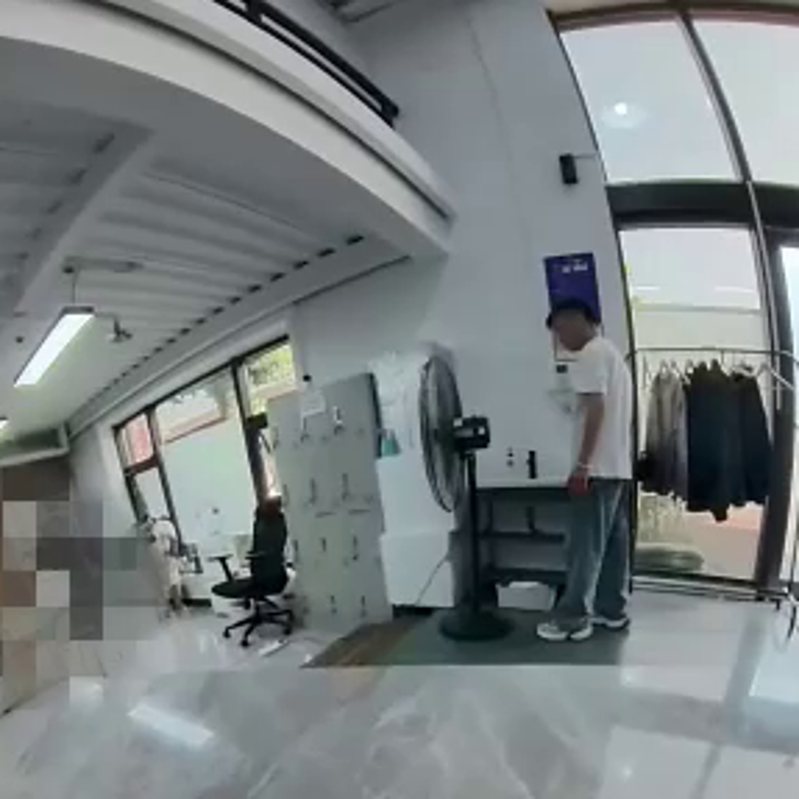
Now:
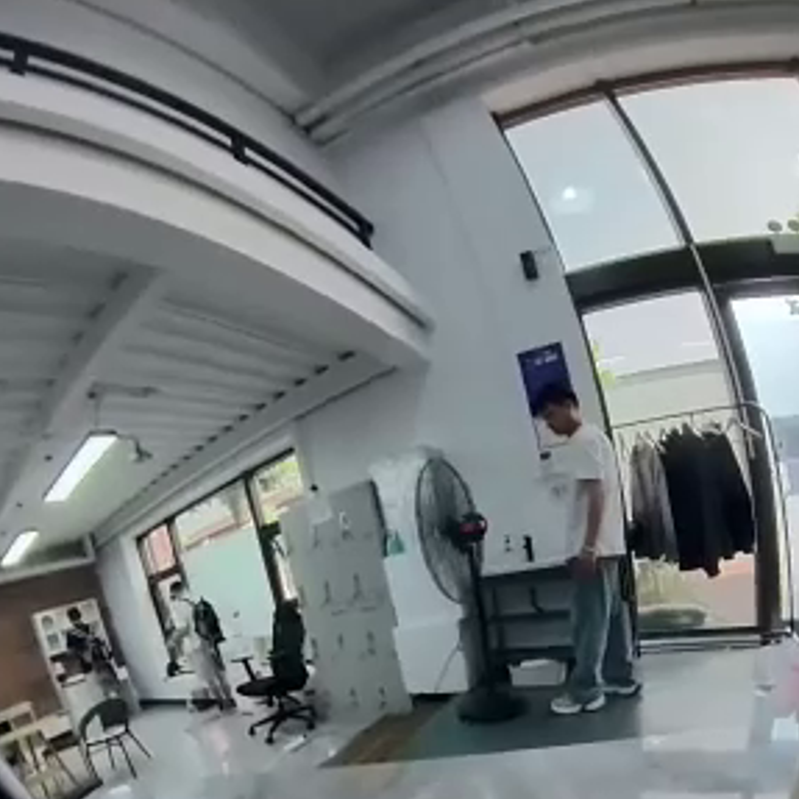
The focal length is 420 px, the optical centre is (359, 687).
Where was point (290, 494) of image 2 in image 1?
[283, 389]
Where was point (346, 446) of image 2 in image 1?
[346, 338]
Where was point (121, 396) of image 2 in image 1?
[100, 271]
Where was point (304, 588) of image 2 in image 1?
[289, 486]
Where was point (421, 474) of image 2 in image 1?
[425, 372]
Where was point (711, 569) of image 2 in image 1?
[719, 513]
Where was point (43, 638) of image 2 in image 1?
[12, 532]
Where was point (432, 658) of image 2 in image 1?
[418, 569]
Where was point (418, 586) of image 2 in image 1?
[411, 491]
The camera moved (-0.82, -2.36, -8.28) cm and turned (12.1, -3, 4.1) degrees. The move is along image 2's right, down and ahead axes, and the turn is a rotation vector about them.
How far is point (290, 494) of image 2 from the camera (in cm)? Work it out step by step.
Match in image 1: (283, 389)
Lens distortion: too large to triangulate
Depth ~ 404.1 cm
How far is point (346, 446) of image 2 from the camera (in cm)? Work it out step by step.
Match in image 1: (346, 338)
Lens distortion: too large to triangulate
Depth ~ 318.9 cm
